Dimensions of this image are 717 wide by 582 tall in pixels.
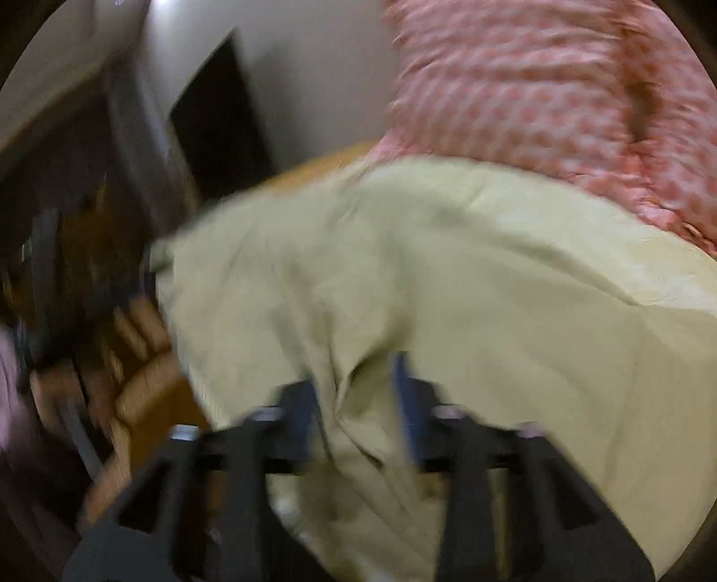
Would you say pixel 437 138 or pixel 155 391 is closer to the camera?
pixel 437 138

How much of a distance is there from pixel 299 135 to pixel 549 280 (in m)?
0.992

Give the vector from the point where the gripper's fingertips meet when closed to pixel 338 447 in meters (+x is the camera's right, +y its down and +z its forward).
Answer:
(-0.010, 0.031, -0.022)

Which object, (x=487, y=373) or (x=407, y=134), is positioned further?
(x=407, y=134)

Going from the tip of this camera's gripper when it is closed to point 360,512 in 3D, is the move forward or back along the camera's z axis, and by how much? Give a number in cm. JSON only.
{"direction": "back", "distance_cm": 4.2}

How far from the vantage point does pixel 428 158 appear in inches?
17.15

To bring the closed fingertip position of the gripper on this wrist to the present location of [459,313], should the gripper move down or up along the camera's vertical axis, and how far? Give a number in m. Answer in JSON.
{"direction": "up", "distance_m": 0.023}

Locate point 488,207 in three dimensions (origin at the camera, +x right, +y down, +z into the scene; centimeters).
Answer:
(13.7, -8.9, 25.8)

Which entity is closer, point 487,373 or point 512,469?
point 512,469

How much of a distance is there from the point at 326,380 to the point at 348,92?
791mm

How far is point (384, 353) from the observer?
0.143 metres

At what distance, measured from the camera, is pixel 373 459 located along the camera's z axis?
0.103m

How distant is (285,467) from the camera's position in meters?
0.064

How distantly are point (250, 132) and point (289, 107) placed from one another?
18.4cm

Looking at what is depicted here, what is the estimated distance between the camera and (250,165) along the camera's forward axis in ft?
2.952

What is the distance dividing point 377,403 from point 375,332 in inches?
1.52

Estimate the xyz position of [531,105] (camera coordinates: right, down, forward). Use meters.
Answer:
(0.246, -0.266, 0.267)

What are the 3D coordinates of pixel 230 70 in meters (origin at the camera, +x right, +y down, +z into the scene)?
(-0.422, -0.727, 0.613)

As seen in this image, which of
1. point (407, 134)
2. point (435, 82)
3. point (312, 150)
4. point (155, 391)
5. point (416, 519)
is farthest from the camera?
point (312, 150)

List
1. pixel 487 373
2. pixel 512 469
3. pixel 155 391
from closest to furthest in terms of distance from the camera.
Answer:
pixel 512 469, pixel 487 373, pixel 155 391

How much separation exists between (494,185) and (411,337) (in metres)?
0.265

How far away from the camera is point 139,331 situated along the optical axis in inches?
25.73

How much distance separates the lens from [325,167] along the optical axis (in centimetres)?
52.4

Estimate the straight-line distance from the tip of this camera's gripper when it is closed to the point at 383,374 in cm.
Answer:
1.3

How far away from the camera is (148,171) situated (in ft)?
5.531

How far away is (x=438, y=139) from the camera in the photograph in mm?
412

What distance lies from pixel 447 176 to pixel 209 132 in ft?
3.760
